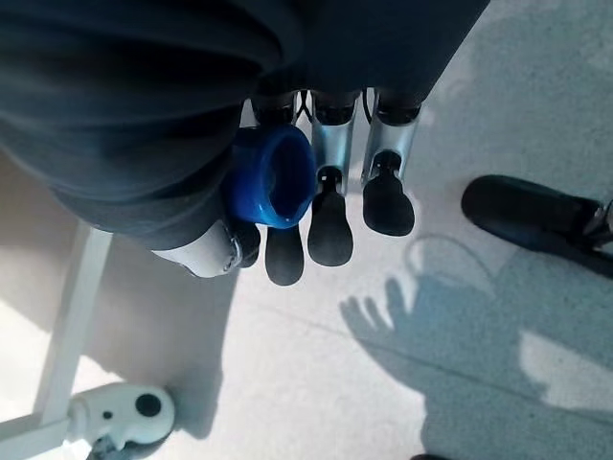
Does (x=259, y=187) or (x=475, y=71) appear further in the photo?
(x=475, y=71)

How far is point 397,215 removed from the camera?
0.378ft

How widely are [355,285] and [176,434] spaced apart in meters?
0.410

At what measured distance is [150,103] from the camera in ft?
0.153

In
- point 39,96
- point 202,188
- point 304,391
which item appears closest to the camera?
point 39,96

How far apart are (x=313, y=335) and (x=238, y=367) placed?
0.143m

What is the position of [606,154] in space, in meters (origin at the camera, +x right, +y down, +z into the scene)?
(0.363, -0.103, 0.345)

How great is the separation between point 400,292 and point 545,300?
6.54 inches

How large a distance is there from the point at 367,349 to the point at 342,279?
4.20 inches

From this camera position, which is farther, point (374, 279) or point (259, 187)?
point (374, 279)

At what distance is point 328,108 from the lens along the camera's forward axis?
0.375 ft

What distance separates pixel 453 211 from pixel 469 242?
0.047 m

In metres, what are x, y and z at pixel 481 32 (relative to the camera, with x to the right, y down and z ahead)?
(0.245, -0.273, 0.391)

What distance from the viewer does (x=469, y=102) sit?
399 mm

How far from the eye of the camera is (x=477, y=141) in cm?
39.7

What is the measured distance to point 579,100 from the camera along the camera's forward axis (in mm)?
351

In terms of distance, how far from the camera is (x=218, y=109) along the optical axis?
0.060m

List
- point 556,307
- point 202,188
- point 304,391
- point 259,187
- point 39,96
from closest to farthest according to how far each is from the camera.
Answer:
point 39,96 → point 202,188 → point 259,187 → point 556,307 → point 304,391

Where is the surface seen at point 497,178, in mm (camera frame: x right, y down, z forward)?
(260, -82, 385)

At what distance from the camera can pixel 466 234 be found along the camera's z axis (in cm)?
40.3

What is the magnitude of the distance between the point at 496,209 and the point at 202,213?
413 millimetres

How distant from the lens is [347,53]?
0.077m

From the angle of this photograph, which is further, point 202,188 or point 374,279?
point 374,279
